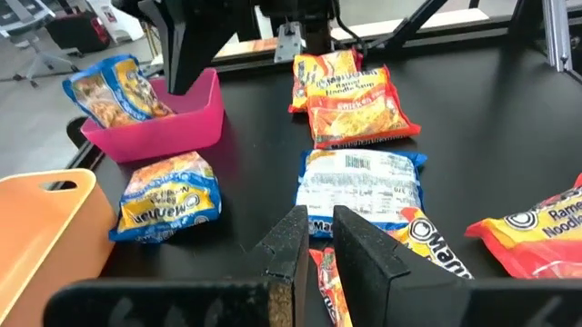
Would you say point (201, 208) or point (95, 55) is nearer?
point (201, 208)

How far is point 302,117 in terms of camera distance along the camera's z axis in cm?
45.1

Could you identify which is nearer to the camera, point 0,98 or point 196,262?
point 196,262

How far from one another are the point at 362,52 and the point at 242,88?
0.758 feet

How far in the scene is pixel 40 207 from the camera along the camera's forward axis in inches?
13.59

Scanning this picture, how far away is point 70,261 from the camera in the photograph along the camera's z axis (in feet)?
0.87

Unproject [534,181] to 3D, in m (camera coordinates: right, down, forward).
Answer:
(0.255, 0.016, 0.309)

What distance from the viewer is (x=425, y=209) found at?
0.31 metres

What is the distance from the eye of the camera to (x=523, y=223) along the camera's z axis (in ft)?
0.78

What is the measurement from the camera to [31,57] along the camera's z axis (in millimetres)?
3426

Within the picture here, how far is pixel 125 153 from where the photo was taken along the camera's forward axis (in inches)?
16.91

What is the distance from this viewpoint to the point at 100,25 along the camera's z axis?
3370mm

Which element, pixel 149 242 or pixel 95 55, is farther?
pixel 95 55

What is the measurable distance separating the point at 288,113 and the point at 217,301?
44.3 cm

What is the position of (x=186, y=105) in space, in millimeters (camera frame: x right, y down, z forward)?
(-181, -103, 500)

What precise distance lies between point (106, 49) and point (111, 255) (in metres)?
4.00

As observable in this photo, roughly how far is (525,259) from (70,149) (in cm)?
257.0
